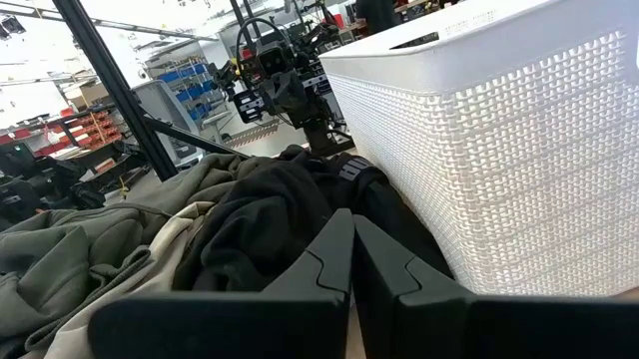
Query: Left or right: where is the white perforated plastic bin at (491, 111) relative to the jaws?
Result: right
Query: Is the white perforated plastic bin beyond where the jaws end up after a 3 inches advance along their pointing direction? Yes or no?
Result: no
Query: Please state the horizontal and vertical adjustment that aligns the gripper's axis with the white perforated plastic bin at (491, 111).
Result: right 2.9 inches, then up 1.2 inches
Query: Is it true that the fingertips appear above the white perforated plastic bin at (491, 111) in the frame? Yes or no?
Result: no
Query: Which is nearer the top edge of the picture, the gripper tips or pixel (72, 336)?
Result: the gripper tips
